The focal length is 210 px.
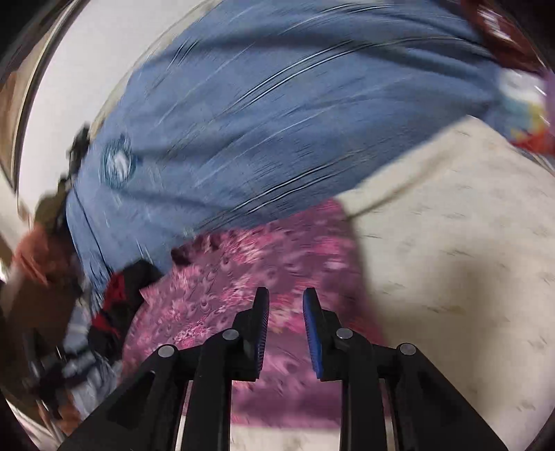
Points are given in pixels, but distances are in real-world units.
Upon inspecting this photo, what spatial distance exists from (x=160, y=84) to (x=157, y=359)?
39.2cm

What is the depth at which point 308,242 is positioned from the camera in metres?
0.236

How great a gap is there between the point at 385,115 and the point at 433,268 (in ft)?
0.636

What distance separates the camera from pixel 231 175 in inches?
11.67

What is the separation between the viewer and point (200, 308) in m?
0.270

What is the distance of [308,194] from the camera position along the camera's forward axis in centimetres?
29.0

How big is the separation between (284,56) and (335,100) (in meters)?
0.096

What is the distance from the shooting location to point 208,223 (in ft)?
1.105

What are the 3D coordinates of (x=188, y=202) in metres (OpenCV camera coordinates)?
(-0.155, -0.058, 0.329)

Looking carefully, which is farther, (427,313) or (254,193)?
(254,193)

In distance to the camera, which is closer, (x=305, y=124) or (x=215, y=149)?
(x=305, y=124)

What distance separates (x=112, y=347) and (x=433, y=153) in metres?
0.756

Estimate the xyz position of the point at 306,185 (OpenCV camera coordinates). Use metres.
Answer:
(0.035, -0.071, 0.282)

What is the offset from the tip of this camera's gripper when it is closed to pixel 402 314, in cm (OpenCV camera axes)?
(9.5, 2.5, 1.2)

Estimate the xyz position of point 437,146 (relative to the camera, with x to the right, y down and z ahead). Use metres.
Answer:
(0.206, -0.119, 0.207)

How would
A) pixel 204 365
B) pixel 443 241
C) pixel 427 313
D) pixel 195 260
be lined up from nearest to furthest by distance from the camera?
pixel 204 365, pixel 427 313, pixel 443 241, pixel 195 260

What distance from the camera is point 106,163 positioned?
33.1 cm

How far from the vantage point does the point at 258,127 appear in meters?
0.255

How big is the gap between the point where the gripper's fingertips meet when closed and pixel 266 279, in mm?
106

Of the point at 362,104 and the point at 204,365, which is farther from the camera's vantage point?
the point at 362,104

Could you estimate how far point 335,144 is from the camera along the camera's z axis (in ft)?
0.803

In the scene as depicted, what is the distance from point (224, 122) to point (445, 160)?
0.302 m

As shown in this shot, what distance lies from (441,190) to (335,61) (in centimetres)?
20.8

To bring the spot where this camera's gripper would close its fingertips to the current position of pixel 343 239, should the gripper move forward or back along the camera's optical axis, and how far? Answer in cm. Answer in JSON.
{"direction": "forward", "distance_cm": 8.1}

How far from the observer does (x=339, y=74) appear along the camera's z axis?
208 millimetres

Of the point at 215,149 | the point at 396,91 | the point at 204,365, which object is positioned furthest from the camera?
the point at 215,149

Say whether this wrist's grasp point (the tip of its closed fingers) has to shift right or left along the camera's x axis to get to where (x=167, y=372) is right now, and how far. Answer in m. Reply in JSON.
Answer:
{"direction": "left", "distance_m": 0.041}
